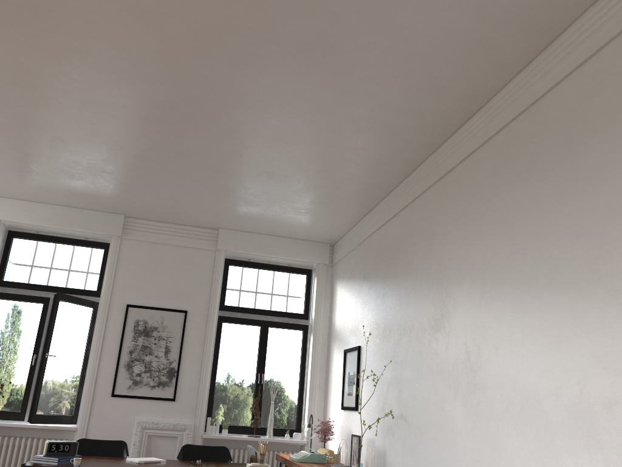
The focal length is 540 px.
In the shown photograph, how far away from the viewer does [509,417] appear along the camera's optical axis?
379cm

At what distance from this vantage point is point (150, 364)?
7.84 metres

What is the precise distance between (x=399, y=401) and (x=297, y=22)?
382 centimetres

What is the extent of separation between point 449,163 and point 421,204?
0.70 m

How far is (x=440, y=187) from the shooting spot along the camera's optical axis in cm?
537

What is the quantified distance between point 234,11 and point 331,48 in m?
0.78

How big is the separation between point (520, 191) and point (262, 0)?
2.31 m

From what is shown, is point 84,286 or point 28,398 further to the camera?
point 84,286

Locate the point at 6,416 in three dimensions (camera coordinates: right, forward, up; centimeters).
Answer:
(-422, 746, -237)

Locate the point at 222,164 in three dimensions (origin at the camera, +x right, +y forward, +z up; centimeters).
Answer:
(-102, 623, 93)

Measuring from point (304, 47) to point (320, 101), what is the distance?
29.7 inches

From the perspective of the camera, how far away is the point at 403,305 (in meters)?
5.87

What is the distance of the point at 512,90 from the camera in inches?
168

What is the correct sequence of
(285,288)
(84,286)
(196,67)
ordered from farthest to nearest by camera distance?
(285,288)
(84,286)
(196,67)

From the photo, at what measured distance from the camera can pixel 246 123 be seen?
527cm

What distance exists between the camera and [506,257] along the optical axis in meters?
4.09

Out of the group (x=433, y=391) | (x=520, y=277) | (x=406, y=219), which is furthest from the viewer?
(x=406, y=219)

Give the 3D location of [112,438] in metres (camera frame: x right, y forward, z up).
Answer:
(-2.76, 7.47, -2.68)

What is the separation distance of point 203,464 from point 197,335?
2.81 meters

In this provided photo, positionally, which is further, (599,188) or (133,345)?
(133,345)

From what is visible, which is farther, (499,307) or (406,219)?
(406,219)

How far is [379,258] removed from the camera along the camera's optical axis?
6794mm

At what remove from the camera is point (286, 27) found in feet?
12.8
